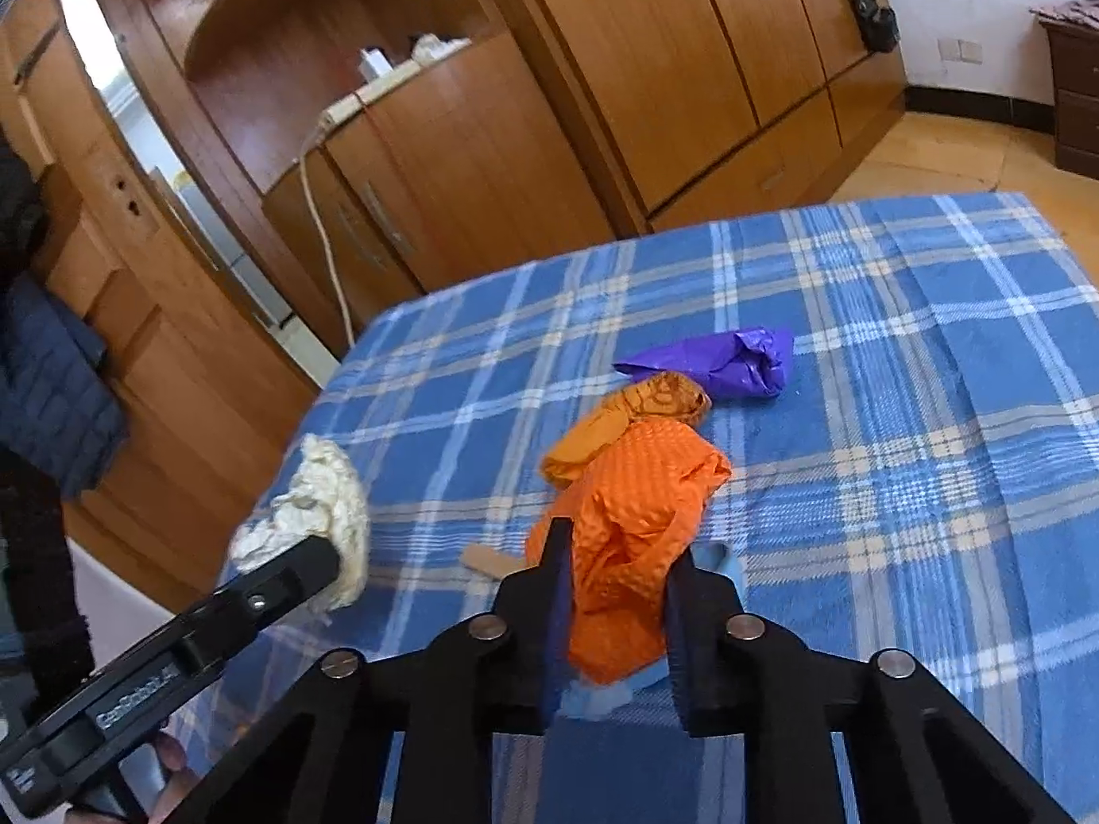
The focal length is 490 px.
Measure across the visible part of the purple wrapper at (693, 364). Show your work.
True size ≈ 7.6 cm
Endpoints: (614, 367), (790, 361)
Apparent size = √((790 - 614)² + (367 - 361)²) = 176 px
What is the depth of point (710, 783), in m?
0.112
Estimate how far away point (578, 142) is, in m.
0.736
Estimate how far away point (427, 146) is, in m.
0.624
